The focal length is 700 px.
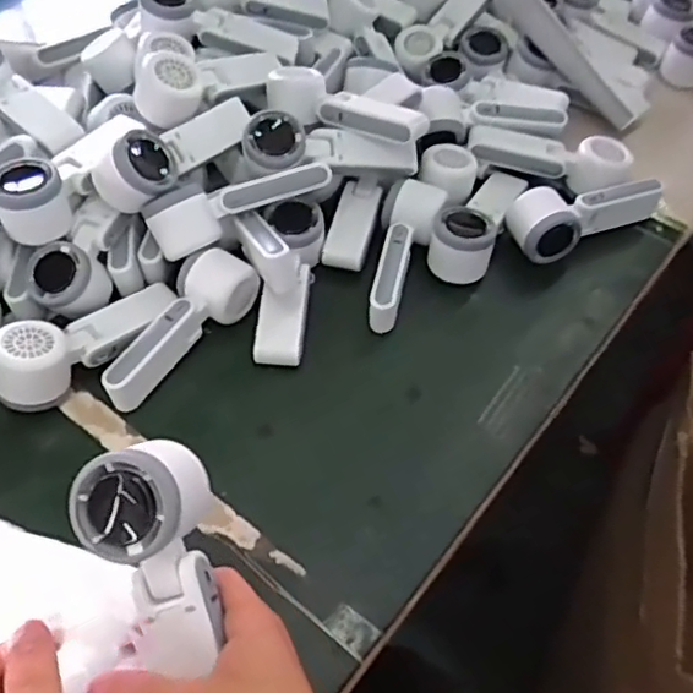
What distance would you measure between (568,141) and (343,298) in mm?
380

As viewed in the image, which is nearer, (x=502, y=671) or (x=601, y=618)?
(x=601, y=618)

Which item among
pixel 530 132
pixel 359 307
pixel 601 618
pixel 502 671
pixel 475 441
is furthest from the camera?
pixel 502 671

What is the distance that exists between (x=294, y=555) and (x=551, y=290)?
366mm

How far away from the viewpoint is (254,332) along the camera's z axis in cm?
61.2

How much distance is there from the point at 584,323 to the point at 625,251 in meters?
0.125

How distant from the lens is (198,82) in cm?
65.1

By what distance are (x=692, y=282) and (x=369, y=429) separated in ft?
2.156

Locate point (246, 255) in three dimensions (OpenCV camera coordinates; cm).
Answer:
(-9.3, -8.5, 64.7)

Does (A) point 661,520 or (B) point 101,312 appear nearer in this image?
(B) point 101,312

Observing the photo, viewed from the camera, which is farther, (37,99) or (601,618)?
(601,618)

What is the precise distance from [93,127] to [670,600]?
71.9 cm

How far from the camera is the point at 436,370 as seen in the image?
24.45 inches

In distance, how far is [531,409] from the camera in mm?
580

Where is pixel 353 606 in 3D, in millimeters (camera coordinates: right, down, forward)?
(5, 183, 491)

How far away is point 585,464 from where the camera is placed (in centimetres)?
143.9

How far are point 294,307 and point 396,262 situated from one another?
102 millimetres

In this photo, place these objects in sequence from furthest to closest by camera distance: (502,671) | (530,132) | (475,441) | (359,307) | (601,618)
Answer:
(502,671) → (601,618) → (530,132) → (359,307) → (475,441)

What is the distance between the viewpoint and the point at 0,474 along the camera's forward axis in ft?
1.789

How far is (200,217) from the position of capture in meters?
0.625

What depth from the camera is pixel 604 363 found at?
1.159 m

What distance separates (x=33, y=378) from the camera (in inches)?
21.60

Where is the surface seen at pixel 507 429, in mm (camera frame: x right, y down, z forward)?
(133, 68, 576)
